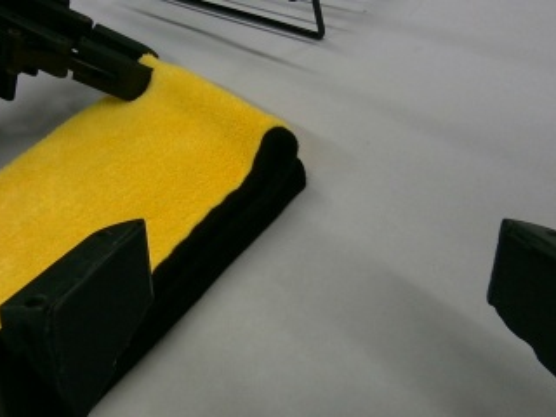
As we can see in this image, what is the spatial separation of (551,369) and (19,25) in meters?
0.25

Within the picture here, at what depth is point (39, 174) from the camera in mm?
210

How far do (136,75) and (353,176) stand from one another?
5.60 inches

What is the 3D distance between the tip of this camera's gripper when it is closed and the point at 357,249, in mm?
46

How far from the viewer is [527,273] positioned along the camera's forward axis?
7.9cm

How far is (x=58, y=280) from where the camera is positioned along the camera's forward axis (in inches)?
2.61

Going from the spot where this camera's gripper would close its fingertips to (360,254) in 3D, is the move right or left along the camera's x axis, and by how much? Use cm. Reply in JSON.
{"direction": "right", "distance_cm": 2.2}

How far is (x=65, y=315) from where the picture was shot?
6.2cm

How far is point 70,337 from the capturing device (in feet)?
0.21

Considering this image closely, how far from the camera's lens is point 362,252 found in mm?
150

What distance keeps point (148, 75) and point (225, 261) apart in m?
0.13

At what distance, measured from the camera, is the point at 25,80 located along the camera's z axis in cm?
30.4

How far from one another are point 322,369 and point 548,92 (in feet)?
0.52

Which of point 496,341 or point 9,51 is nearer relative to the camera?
point 496,341

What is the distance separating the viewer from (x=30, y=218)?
0.635 ft

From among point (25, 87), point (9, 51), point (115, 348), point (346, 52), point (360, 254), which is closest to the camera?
point (115, 348)

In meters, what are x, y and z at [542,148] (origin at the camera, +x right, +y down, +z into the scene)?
(0.111, -0.025, 0.155)

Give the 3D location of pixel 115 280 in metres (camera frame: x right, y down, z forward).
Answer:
(-0.033, 0.014, 0.076)

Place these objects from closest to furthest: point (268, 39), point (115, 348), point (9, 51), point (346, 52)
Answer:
point (115, 348)
point (9, 51)
point (346, 52)
point (268, 39)

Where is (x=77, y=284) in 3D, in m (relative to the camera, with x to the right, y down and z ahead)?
(-0.035, 0.013, 0.066)

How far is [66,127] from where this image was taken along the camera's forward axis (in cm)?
22.7

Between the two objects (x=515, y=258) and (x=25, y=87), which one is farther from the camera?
(x=25, y=87)

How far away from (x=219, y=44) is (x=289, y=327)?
0.20 m

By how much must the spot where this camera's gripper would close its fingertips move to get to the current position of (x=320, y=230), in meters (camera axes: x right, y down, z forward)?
(0.008, 0.001, 0.049)

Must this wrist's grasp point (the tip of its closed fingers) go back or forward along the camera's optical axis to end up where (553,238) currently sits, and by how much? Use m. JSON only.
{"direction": "back", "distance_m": 0.035}

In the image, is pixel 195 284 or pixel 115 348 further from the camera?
pixel 195 284

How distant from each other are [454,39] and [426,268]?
0.14 m
